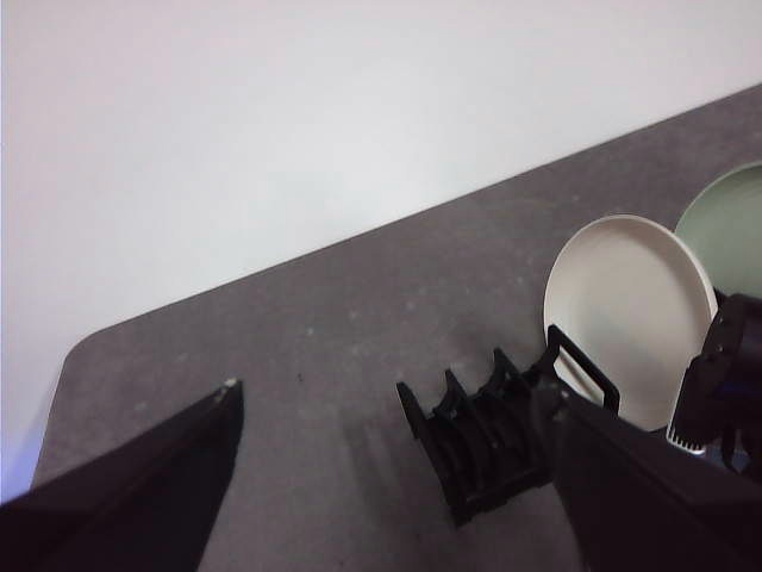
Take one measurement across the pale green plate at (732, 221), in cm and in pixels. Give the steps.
Physical size ~ 11.2 cm
Opposite edges: (718, 178), (718, 290)
Apparent size = 290 - 178 = 112 px
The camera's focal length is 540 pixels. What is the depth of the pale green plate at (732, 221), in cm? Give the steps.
Depth = focal length * physical size / apparent size = 540 * 11.2 / 112 = 54.0 cm
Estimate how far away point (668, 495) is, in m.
0.081
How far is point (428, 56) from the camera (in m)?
0.783
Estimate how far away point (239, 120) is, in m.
0.764
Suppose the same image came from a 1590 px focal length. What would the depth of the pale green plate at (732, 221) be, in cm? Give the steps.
Depth = focal length * physical size / apparent size = 1590 * 11.2 / 112 = 159.0 cm
